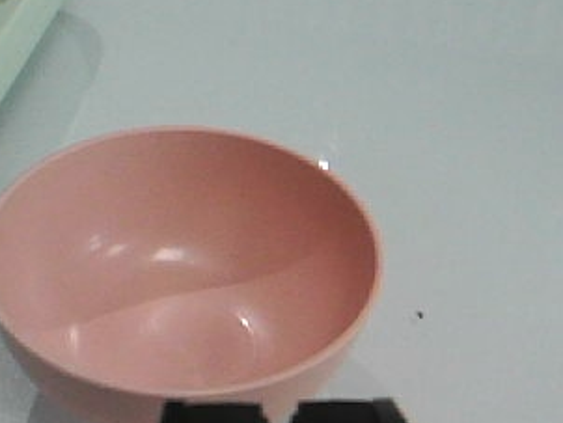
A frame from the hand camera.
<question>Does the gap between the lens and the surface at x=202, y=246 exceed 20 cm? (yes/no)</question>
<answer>Yes.</answer>
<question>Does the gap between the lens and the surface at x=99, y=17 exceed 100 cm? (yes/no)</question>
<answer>No.</answer>
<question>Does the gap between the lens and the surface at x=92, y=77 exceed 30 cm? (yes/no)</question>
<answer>Yes.</answer>
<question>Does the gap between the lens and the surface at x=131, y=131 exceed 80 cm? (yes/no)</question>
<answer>No.</answer>
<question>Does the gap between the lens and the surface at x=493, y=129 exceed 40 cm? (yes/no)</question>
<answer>Yes.</answer>
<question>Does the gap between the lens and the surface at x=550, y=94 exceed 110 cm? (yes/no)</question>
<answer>No.</answer>
